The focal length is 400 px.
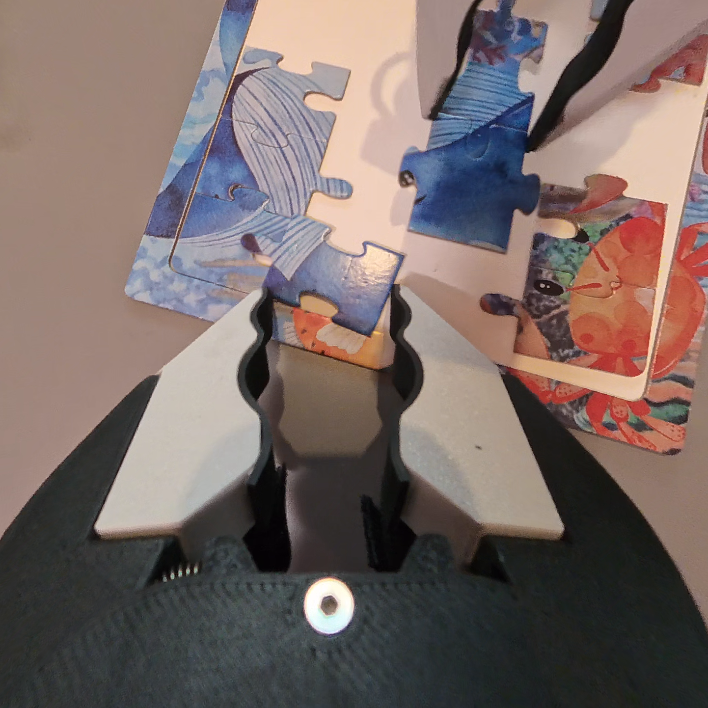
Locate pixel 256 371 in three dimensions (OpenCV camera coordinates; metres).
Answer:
(-0.026, 0.004, 0.102)

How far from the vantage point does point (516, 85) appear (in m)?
0.150

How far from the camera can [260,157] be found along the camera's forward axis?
15.7 cm

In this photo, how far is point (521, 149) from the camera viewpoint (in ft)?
0.481

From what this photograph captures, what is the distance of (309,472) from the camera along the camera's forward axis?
0.150 m

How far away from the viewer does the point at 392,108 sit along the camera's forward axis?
6.24 inches

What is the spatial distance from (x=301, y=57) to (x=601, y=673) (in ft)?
0.667

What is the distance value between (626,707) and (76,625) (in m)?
0.064

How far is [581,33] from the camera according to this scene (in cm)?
16.0

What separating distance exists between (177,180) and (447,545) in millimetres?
164

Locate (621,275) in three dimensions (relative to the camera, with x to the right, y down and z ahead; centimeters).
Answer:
(10.1, -3.0, 15.4)

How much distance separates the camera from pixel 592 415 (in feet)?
0.497

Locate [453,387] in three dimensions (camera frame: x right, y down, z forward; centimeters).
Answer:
(2.2, 0.7, 9.1)

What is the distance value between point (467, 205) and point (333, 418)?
92 mm

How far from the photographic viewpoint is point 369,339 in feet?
0.502

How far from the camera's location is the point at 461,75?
0.490 ft
